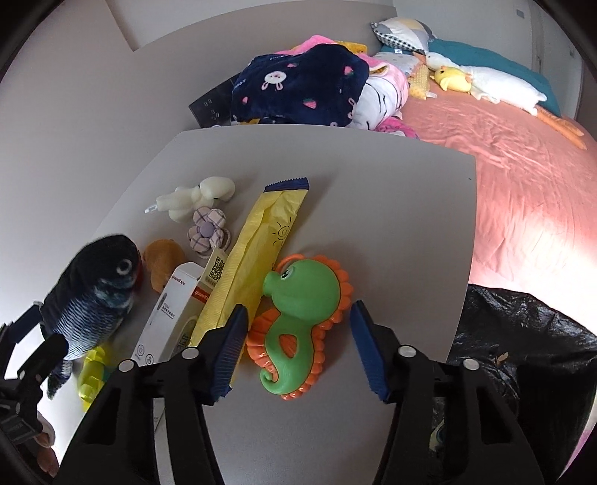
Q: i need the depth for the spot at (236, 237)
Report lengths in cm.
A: It's roughly 17.8 centimeters from the lens.
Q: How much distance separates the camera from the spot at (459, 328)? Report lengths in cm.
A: It's 22.5 centimeters away.
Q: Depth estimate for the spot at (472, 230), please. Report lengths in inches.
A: Its depth is about 5.0 inches.
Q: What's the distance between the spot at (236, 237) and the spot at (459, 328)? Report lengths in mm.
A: Around 279 millimeters, point to point.
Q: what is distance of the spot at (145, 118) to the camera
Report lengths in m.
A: 0.300 meters from the camera.
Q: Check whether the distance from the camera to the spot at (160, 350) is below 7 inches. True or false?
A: True.
